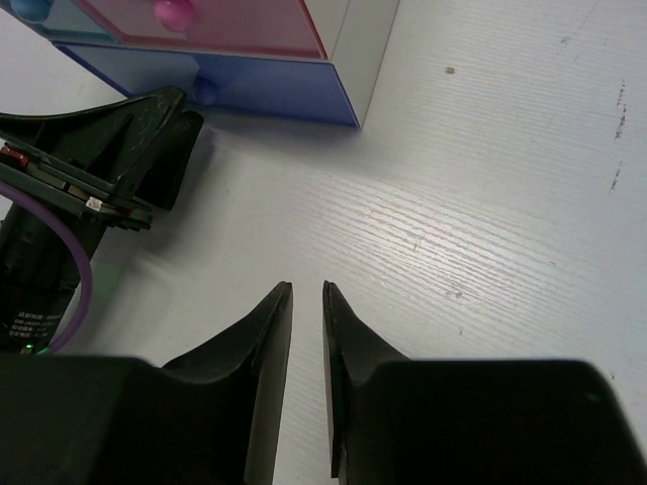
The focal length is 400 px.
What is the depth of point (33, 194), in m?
0.232
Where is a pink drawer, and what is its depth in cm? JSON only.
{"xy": [266, 27], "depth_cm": 20.0}
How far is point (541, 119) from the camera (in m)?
0.252
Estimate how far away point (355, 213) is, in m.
0.277
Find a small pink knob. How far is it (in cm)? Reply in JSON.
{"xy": [176, 14], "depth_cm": 19.9}
